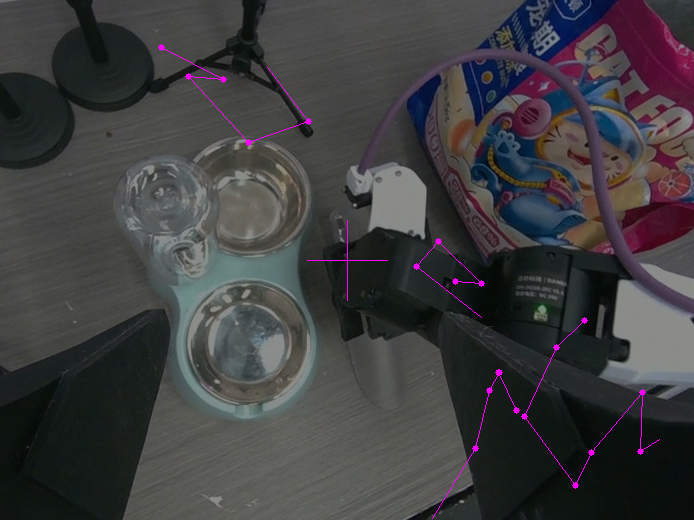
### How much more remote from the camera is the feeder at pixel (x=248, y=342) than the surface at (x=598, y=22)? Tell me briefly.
Depth difference is 125 mm.

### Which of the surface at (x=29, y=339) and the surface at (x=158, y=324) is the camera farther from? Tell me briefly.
The farther one is the surface at (x=29, y=339).

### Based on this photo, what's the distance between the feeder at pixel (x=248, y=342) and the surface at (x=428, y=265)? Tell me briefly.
257 mm or so.

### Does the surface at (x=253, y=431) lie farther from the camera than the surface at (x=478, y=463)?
yes

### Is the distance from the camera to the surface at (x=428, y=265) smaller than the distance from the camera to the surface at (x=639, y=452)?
no

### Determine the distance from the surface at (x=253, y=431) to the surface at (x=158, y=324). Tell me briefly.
roughly 384 mm

